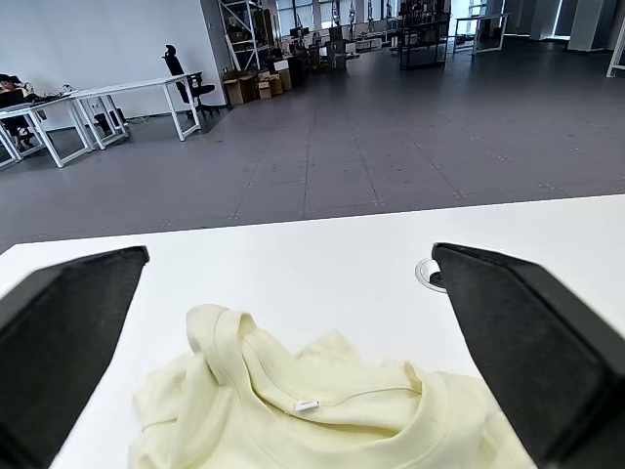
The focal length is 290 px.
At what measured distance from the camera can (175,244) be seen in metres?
0.52

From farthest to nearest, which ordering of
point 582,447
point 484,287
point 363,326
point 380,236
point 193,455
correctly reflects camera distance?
point 380,236, point 363,326, point 193,455, point 484,287, point 582,447

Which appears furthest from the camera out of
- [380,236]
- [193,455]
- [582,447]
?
[380,236]

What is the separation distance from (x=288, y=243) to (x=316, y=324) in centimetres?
17.1

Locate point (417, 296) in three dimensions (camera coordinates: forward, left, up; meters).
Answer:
(0.350, -0.124, -0.057)

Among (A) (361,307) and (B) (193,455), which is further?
(A) (361,307)

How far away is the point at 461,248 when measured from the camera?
0.283 feet

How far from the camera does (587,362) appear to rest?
4.5 cm

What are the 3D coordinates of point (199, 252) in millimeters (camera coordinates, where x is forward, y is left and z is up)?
(487, 187, -7)

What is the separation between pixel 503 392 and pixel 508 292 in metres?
0.02

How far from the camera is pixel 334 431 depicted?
238mm

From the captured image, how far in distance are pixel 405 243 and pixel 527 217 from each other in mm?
191

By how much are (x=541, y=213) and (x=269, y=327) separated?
43.7cm

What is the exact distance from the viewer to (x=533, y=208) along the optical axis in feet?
1.51

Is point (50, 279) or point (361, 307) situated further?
point (361, 307)

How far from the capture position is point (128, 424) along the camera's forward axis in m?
0.27

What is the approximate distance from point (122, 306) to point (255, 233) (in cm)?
42.7

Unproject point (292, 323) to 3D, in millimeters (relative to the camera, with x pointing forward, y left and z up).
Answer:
(340, 24, -87)

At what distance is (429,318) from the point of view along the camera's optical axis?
12.73 inches

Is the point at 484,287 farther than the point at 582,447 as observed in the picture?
Yes

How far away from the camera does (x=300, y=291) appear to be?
384 millimetres

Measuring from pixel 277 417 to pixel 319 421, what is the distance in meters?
0.04

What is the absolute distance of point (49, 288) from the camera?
0.06 m
